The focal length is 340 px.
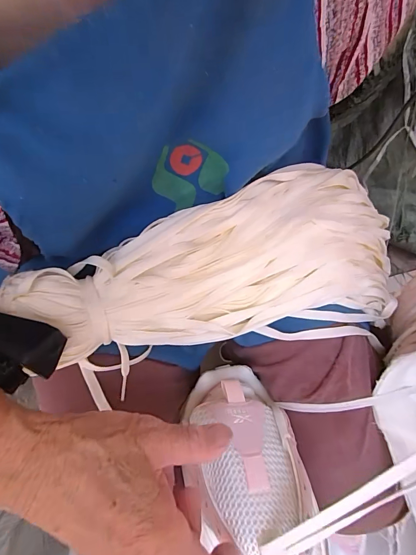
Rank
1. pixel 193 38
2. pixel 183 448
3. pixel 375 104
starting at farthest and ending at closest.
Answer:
pixel 375 104
pixel 183 448
pixel 193 38

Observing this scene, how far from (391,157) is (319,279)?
33.5 centimetres

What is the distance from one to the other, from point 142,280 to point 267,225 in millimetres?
112

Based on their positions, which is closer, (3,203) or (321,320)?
(3,203)

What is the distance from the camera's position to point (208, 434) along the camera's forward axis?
223mm

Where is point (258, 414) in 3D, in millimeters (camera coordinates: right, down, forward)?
(40, 109, 286)

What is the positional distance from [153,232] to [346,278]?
174 mm

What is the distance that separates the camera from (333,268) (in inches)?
11.66

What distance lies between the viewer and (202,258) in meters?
0.267

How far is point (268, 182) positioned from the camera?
0.291 m

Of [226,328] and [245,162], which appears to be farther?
[226,328]

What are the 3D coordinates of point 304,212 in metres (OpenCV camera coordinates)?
(0.083, -0.057, 0.287)

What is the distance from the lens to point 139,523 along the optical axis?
7.00 inches

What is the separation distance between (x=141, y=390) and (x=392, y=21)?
342mm

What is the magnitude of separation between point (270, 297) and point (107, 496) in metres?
0.182

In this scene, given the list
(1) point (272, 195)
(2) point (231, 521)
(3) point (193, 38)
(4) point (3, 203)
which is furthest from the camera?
(1) point (272, 195)

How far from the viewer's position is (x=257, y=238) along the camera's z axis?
0.907 feet

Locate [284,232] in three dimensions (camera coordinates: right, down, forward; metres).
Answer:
(0.064, -0.039, 0.280)

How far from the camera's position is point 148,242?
0.262 metres

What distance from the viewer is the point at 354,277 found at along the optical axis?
30.7 cm

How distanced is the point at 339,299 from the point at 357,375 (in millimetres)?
64

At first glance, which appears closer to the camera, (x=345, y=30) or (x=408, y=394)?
(x=345, y=30)

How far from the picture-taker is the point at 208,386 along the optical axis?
334 millimetres
